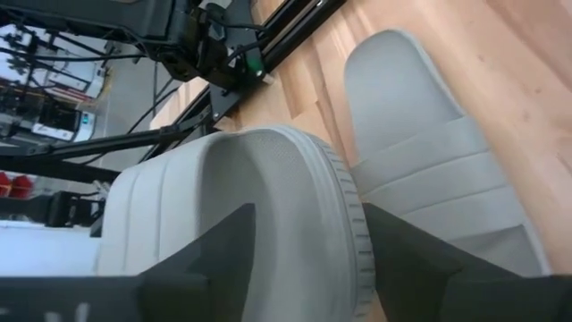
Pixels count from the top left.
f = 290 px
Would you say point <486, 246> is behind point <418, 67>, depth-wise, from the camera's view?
No

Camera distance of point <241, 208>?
Around 9.8 cm

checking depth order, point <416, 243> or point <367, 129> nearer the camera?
Point <416, 243>

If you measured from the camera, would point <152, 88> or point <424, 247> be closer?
Point <424, 247>

